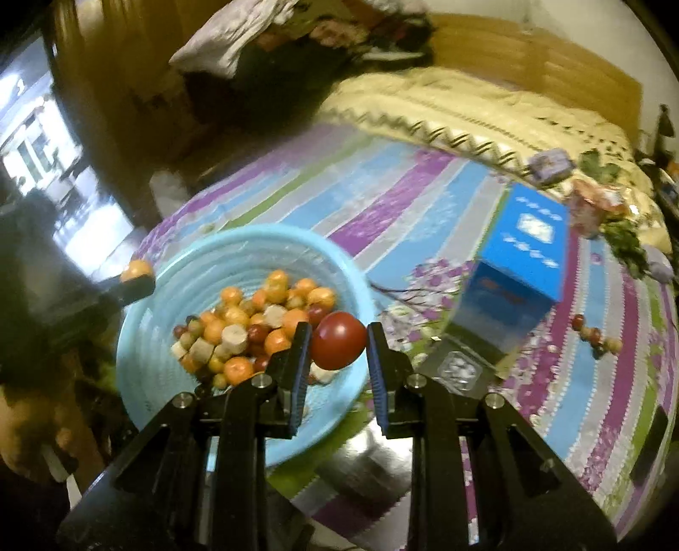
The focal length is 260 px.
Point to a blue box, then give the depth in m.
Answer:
(522, 263), 0.180 m

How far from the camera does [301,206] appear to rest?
57.2cm

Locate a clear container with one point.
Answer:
(461, 367)

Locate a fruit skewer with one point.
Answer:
[594,337]

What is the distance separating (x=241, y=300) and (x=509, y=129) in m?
0.939

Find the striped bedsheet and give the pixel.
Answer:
[403, 204]

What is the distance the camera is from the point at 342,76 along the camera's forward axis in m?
1.124

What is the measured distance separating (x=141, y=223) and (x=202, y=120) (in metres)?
0.720

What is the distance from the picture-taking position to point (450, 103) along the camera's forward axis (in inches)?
30.28

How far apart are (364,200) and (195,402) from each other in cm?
54.6

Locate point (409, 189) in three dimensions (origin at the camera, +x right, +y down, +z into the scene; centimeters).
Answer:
(17.6, -18.9, 57.6)

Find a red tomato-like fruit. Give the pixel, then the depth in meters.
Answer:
(338,346), 0.110 meters

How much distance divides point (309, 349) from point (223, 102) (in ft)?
4.485

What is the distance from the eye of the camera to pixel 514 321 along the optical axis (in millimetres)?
198

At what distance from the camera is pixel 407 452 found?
17.6 cm

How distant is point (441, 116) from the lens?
0.693 metres

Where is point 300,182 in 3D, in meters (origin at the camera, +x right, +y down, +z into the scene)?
(-0.087, -0.222, 0.634)

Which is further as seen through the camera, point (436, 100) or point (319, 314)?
point (436, 100)

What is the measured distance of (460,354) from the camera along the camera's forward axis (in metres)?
0.231

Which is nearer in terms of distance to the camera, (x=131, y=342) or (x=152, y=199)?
(x=131, y=342)

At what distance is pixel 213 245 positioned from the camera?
39.4 centimetres
